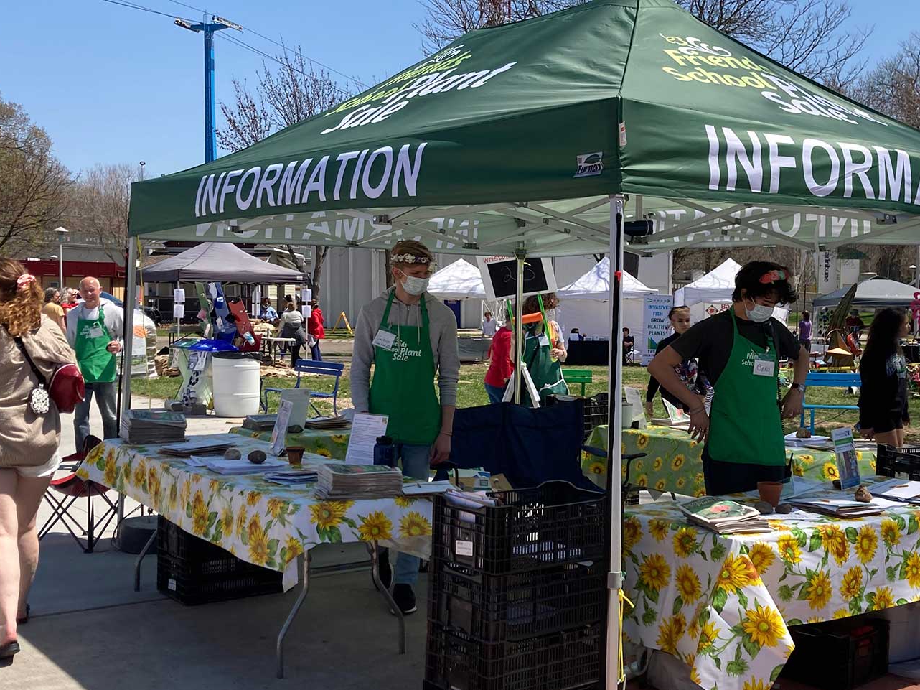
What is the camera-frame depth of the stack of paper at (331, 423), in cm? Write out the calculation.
Opposite edges: (305, 423), (351, 422)
Real size across the line of sight ≈ 30.9 cm
Size in pixels = √((351 - 305)² + (423 - 422)²) = 46 px
Focal length ≈ 1110 px
Depth = focal length × real size / size in pixels = 1110 × 30.9 / 46 = 745.6 cm
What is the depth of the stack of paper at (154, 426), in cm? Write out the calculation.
Opposite edges: (123, 425), (187, 425)
Real size across the line of sight ≈ 34.3 cm
Size in pixels = 187 - 123 = 64 px
Depth = focal length × real size / size in pixels = 1110 × 34.3 / 64 = 594.9 cm
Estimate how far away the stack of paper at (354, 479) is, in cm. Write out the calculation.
Opposite edges: (316, 481), (402, 481)
Real size across the line of sight ≈ 34.5 cm
Size in pixels = 402 - 316 = 86 px
Depth = focal length × real size / size in pixels = 1110 × 34.5 / 86 = 445.3 cm
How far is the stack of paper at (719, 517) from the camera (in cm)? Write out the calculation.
Opposite edges: (679, 508), (770, 525)
Real size across the line of sight ≈ 35.0 cm
Size in pixels = √((770 - 679)² + (525 - 508)²) = 93 px
Depth = focal length × real size / size in pixels = 1110 × 35.0 / 93 = 417.7 cm
